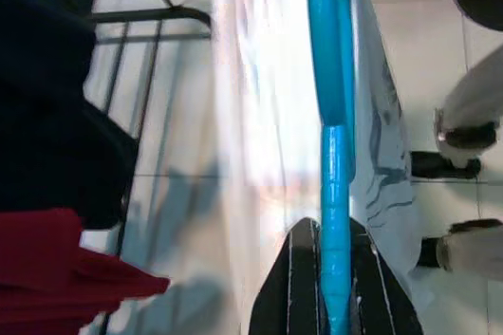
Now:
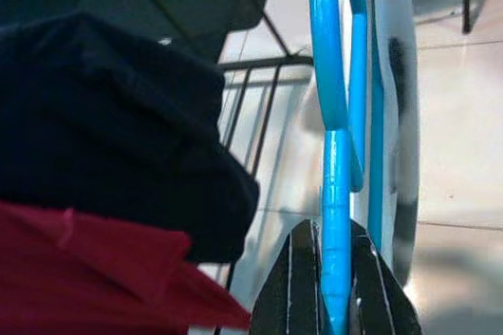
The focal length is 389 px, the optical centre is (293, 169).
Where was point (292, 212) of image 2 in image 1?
[187, 175]
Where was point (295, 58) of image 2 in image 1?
[180, 10]
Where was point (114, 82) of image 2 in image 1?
out of view
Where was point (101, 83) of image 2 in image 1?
out of view
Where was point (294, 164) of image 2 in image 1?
[184, 126]
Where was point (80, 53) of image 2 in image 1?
out of view
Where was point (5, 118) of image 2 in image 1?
out of view
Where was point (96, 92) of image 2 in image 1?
out of view
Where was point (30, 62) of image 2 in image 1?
out of view
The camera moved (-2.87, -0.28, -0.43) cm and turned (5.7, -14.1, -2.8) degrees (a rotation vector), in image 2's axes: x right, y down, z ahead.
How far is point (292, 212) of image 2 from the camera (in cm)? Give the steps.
In image 1: (187, 175)
Lens distortion: small
Without the rotation = (187, 175) rotated by (-5.7, 14.1, 2.8) degrees = (284, 210)
Shift in x = 284 - 292 = -8 px, too small to triangulate
Estimated depth ≈ 101.8 cm
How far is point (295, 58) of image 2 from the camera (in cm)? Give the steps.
In image 1: (180, 10)
Lens distortion: small
Without the rotation = (180, 10) rotated by (-5.7, 14.1, 2.8) degrees = (287, 56)
Shift in x = 287 - 295 = -8 px, too small to triangulate
Estimated depth ≈ 109.0 cm
